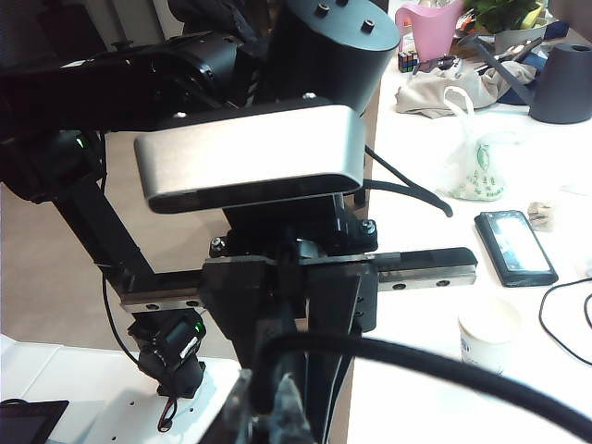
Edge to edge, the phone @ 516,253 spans 4 inches.
